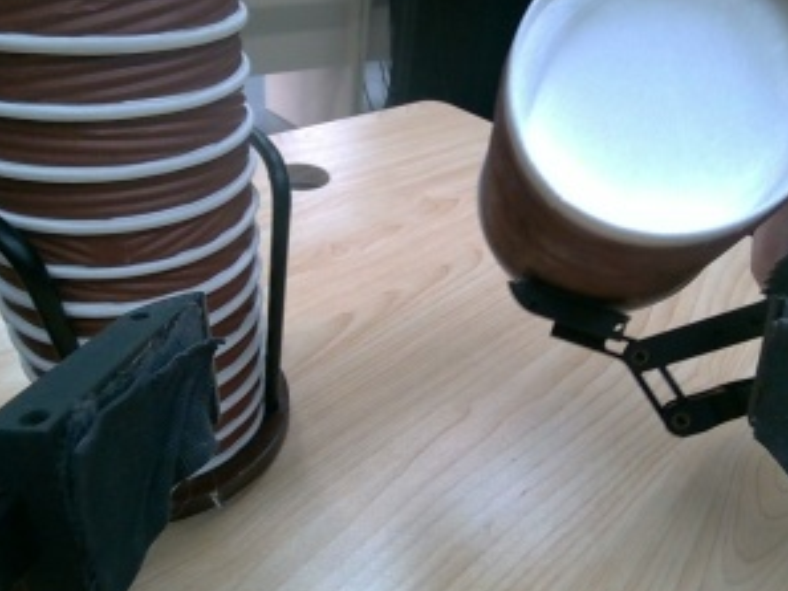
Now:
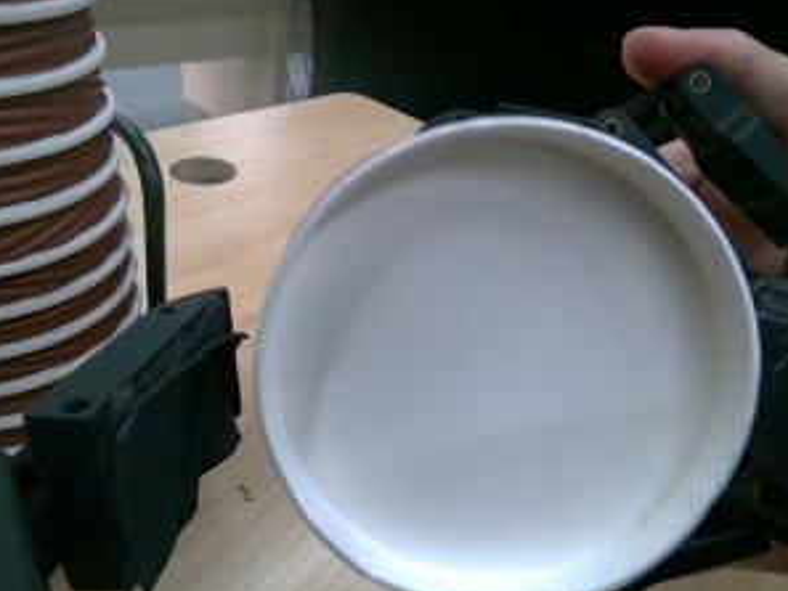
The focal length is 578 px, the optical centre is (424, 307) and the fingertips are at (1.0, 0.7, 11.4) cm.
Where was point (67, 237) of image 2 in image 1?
[212, 236]
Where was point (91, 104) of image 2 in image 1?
[235, 117]
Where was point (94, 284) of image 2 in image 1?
[230, 280]
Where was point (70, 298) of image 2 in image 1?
[210, 292]
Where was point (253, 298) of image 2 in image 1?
[351, 298]
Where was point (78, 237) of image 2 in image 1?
[220, 236]
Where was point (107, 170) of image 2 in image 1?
[245, 176]
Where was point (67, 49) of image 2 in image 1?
[223, 68]
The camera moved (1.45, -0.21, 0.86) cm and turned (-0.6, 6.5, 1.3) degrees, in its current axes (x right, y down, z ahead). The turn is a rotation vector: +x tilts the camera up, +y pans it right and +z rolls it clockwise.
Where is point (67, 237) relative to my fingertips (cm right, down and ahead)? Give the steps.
Match in image 1: (212, 236)
Lens distortion: small
With the camera's turn undone = (212, 236) rotated by (0.6, -6.5, -1.3) degrees = (132, 232)
Shift in x = 132 - 67 = 65 px
Pixels from centre = 132 - 424 = -292 px
Depth = (focal length * move right - pixels from centre * move ahead) / shift = (578 * 1.45 - (-292) * 0.86) / 65 = (838.1 - (-251.12)) / 65 = 1089.22 / 65 = 16.8 cm
Right of the camera = (x - centre x) * depth / focal length = (67 - 424) * 16.8 / 578 = -10.4 cm
Down from the camera = (y - centre y) * depth / focal length = (237 - 307) * 16.8 / 578 = -2.0 cm
From the fingertips = (right, down, depth) - fingertips = (-10.4, -2.0, 16.8) - (1.0, 0.7, 11.4) = (-11.4, -2.7, 5.4) cm
Between the fingers? no
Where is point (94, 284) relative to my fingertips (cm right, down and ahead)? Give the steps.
Match in image 1: (230, 280)
Lens distortion: small
With the camera's turn undone = (230, 280) rotated by (0.6, -6.5, -1.3) degrees = (153, 278)
Shift in x = 153 - 94 = 59 px
Pixels from centre = 153 - 424 = -271 px
Depth = (focal length * move right - pixels from centre * move ahead) / shift = (578 * 1.45 - (-271) * 0.86) / 59 = (838.1 - (-233.06)) / 59 = 1071.16 / 59 = 18.2 cm
Right of the camera = (x - centre x) * depth / focal length = (94 - 424) * 18.2 / 578 = -10.4 cm
Down from the camera = (y - centre y) * depth / focal length = (284 - 307) * 18.2 / 578 = -0.7 cm
From the fingertips = (right, down, depth) - fingertips = (-10.4, -0.7, 18.2) - (1.0, 0.7, 11.4) = (-11.4, -1.4, 6.8) cm
Between the fingers? no
